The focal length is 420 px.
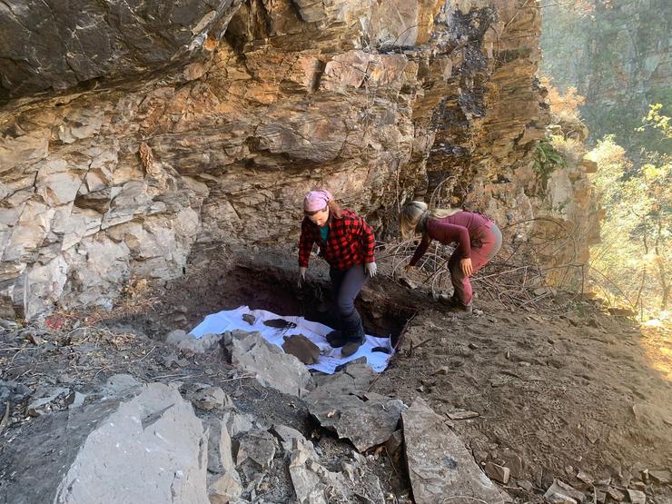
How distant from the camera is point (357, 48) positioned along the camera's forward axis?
4.83m

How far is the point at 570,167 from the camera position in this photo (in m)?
10.7

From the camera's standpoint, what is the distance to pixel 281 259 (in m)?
5.75

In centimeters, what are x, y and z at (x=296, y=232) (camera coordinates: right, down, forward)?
(-57, -29, 600)

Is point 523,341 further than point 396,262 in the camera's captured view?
No

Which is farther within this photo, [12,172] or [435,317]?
[435,317]

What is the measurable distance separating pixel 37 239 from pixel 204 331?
5.80ft

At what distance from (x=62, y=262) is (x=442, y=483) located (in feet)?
11.4

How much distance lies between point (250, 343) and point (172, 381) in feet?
3.65

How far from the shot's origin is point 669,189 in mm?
14383

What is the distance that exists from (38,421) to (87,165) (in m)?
2.51

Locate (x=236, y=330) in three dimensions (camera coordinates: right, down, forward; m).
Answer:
(-1.01, 0.79, 4.22)

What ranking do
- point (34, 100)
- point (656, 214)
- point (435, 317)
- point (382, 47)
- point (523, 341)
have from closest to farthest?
1. point (34, 100)
2. point (523, 341)
3. point (435, 317)
4. point (382, 47)
5. point (656, 214)

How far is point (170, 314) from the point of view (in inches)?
173

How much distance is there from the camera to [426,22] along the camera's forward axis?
18.8 ft

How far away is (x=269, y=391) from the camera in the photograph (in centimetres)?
287

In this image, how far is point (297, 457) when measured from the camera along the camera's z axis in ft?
6.75

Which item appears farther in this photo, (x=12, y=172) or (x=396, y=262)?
(x=396, y=262)

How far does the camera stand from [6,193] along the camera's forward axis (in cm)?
303

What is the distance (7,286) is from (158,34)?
2139 millimetres

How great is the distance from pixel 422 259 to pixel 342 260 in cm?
267

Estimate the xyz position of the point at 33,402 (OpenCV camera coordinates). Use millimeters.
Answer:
(-1467, 730, 2012)

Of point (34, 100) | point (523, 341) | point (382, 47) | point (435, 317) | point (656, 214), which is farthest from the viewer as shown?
point (656, 214)
